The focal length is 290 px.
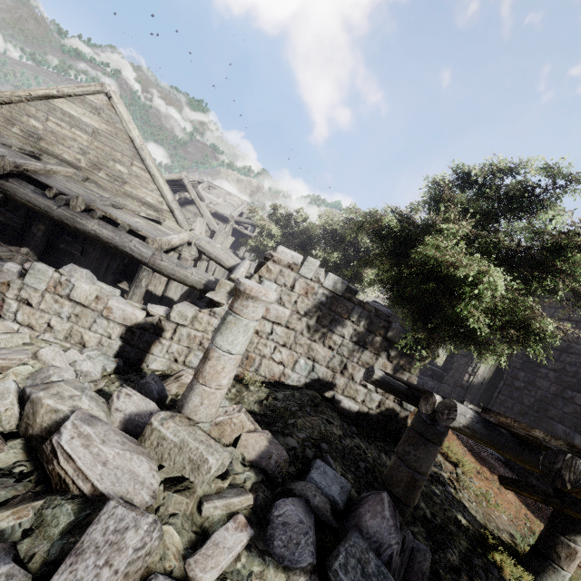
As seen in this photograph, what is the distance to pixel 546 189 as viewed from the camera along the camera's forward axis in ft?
21.8

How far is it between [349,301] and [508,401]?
10150mm

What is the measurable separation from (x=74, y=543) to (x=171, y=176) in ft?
65.0

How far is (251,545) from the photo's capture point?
2.95m

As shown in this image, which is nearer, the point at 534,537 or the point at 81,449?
the point at 81,449

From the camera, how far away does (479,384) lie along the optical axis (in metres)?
14.2

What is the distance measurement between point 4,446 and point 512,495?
11.5 meters

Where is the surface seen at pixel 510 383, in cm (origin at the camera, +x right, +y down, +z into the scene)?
(930, 393, 1227)

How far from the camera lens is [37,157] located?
9.40 m

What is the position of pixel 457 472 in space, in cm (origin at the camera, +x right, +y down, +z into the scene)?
(449, 490, 783)

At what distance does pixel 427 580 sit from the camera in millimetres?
3531

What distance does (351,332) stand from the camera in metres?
6.98

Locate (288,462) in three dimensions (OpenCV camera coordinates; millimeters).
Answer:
(-33, 2503, 4227)

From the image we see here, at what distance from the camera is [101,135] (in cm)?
986

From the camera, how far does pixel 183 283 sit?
27.1ft

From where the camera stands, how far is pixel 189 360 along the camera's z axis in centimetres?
639

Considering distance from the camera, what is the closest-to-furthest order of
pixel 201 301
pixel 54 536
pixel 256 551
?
pixel 54 536 → pixel 256 551 → pixel 201 301

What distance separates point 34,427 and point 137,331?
2.80 metres

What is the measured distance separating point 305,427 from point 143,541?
3475 mm

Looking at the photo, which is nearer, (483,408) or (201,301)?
(483,408)

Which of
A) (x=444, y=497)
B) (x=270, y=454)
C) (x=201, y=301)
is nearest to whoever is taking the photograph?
(x=270, y=454)

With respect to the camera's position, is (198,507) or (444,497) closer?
(198,507)

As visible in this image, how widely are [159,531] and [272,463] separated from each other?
6.32 feet
